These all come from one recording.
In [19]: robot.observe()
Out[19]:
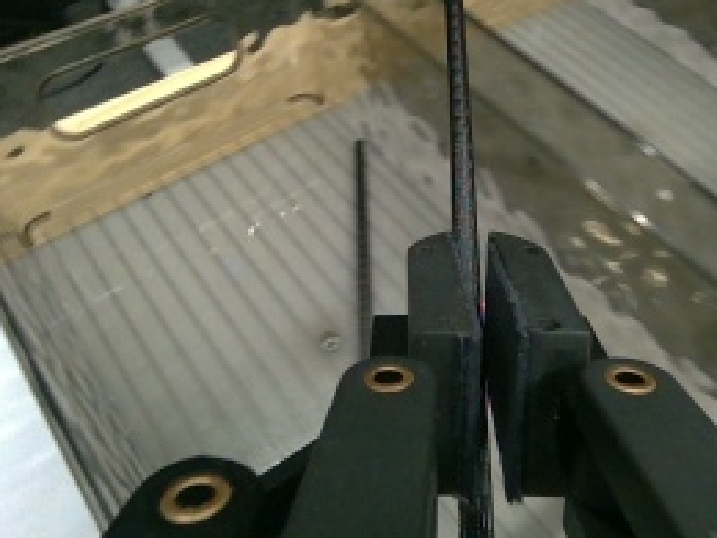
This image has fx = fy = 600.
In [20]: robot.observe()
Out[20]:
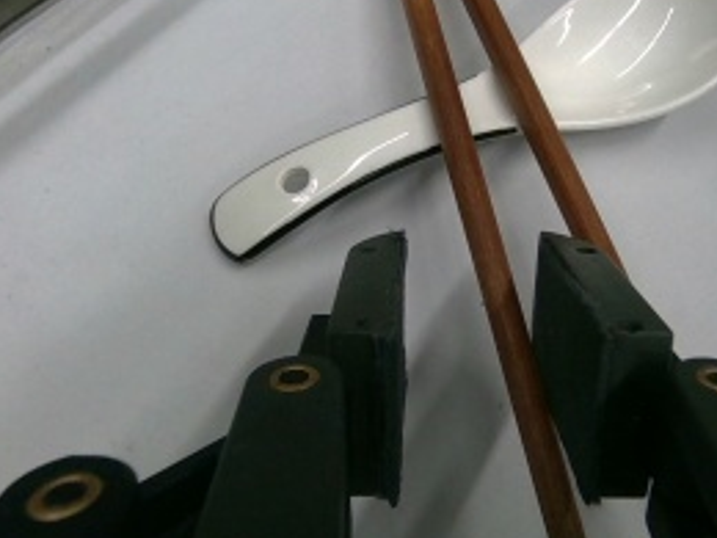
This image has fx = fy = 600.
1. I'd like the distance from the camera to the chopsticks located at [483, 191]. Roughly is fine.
About 104 mm.
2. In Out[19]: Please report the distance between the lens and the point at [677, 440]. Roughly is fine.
59 mm.
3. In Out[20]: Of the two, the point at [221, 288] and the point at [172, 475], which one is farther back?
The point at [221, 288] lies farther out.
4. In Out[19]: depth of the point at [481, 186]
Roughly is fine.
I'd estimate 229 mm.
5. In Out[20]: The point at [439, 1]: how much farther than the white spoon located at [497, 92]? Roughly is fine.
39 mm more distance.
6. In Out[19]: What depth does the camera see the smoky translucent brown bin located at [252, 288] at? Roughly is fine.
That's 247 mm.
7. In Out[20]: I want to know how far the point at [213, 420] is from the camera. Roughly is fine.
Roughly 118 mm.
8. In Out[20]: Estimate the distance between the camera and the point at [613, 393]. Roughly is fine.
The camera is 70 mm from the point at [613, 393].
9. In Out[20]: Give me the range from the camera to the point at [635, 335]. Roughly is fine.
It's 68 mm away.
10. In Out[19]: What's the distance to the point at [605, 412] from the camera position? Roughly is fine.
It's about 64 mm away.
